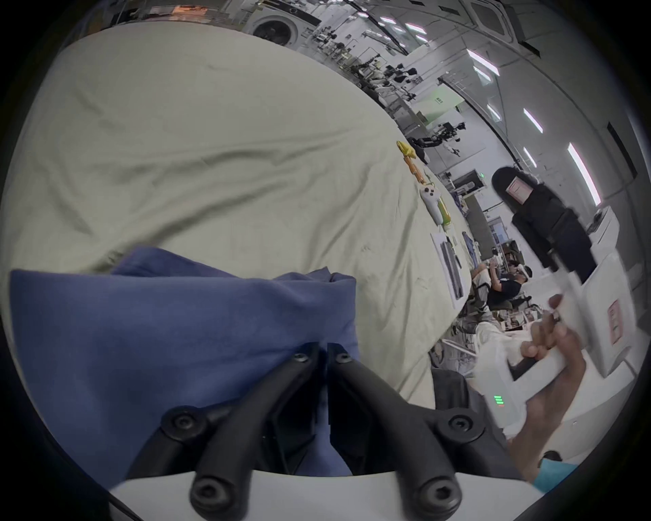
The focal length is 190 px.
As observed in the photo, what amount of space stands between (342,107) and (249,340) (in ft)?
1.830

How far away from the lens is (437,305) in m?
0.345

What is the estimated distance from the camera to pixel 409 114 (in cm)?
438.9

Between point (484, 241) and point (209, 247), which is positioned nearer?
point (209, 247)

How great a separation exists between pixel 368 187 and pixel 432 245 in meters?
0.244

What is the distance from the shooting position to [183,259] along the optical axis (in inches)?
4.05

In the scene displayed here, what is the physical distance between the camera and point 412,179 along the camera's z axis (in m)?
0.529

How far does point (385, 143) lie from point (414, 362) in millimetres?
575

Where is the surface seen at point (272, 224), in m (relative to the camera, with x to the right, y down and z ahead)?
(-0.049, -0.033, 0.171)

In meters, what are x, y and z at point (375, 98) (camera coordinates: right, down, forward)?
(1.174, -3.869, 3.395)

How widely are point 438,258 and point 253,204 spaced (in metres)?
0.443

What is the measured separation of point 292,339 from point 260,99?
32.3 centimetres

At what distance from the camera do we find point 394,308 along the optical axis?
247mm

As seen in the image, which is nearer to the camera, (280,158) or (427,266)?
(280,158)

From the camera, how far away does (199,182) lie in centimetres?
13.2

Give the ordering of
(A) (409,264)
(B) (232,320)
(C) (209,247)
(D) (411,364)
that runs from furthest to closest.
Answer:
(A) (409,264)
(D) (411,364)
(C) (209,247)
(B) (232,320)

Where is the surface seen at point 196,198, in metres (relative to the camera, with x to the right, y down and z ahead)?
(-0.104, -0.050, 0.127)

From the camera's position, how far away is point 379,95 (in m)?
3.465

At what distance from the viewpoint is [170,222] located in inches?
4.29

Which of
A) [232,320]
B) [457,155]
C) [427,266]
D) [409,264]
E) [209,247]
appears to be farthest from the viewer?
[457,155]

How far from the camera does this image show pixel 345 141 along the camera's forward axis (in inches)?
12.85

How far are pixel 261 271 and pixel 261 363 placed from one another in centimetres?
7.6

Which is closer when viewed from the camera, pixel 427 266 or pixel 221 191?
pixel 221 191
